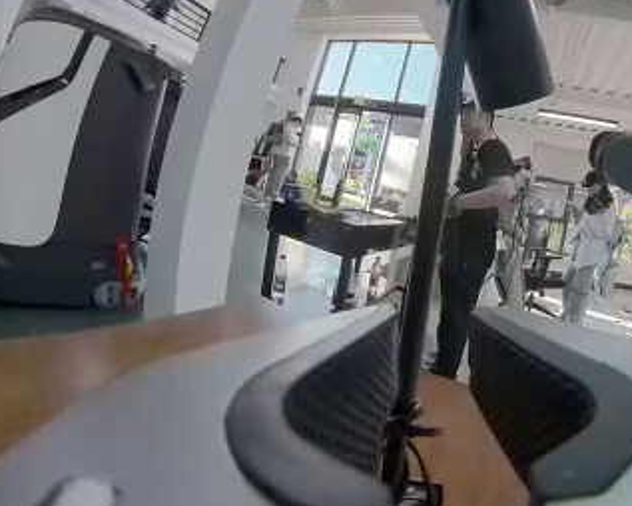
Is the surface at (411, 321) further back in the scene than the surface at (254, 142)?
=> No.
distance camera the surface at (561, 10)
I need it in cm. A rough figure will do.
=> 121
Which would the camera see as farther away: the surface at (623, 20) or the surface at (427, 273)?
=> surface at (623, 20)
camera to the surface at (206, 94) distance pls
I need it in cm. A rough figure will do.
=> 91
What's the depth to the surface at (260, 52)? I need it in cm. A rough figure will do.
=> 92
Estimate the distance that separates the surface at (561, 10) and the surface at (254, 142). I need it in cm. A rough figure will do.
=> 237
